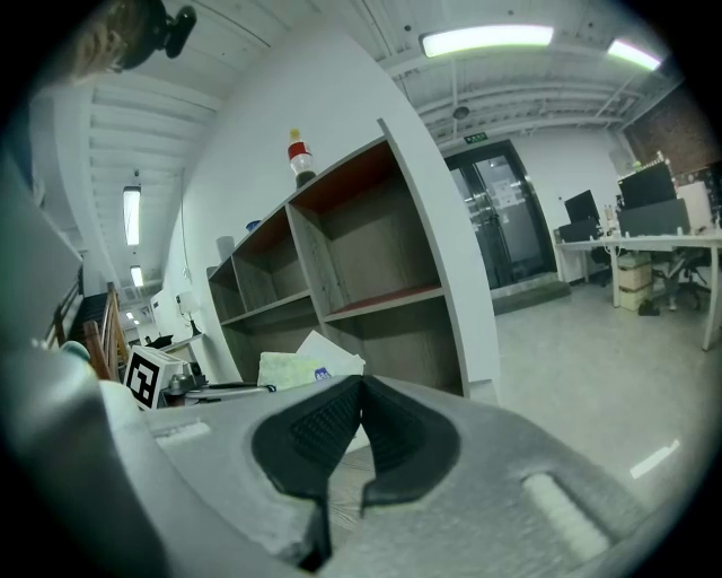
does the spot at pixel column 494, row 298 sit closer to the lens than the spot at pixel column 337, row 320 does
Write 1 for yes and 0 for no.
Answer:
0
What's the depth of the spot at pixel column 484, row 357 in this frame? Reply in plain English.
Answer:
About 13.4 inches from the camera.
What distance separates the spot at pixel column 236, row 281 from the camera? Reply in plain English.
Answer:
Roughly 28.8 inches from the viewpoint.
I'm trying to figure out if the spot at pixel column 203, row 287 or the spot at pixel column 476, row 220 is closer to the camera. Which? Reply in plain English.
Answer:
Going with the spot at pixel column 203, row 287.
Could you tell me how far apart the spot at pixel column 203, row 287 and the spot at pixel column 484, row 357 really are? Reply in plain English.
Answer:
The distance is about 62.2 inches.
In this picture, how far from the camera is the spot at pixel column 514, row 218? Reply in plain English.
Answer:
The depth is 84.6 inches.
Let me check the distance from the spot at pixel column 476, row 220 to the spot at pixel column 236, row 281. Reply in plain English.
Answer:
My estimate is 129.5 inches.
